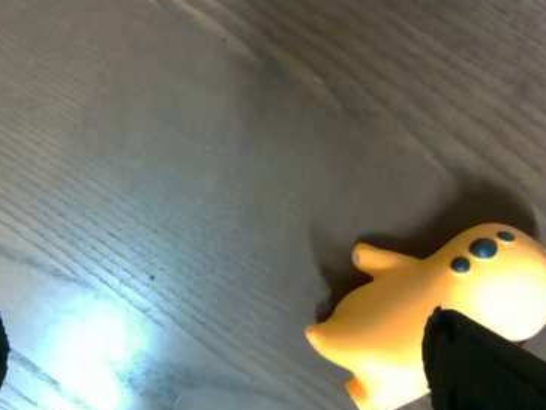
Measured sideways from the fingers, the position of the yellow dinosaur toy at pixel (491, 277) is 150 millimetres to the right.
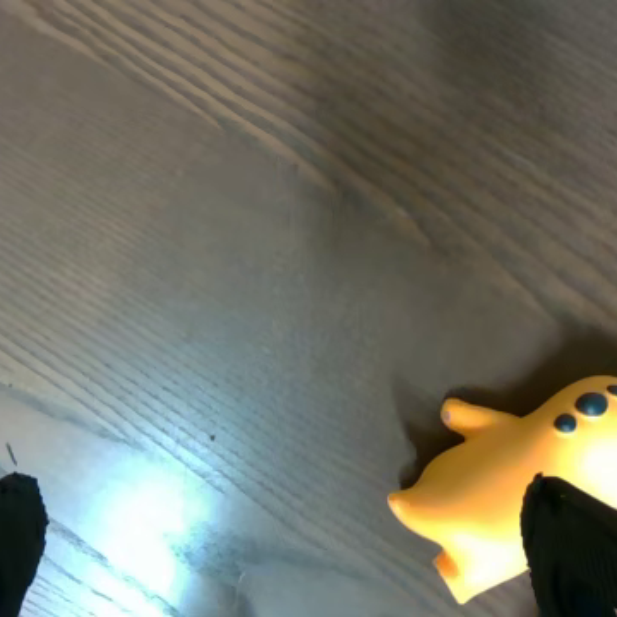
Measured sideways from the fingers, the position of the yellow dinosaur toy at pixel (599, 439) is 150 millimetres to the right.
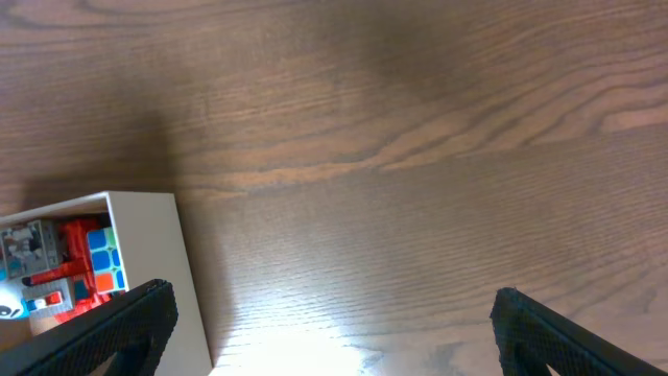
Measured sideways from the fingers, the position of the colour cube at pixel (105, 256) is 199 millimetres to the left.
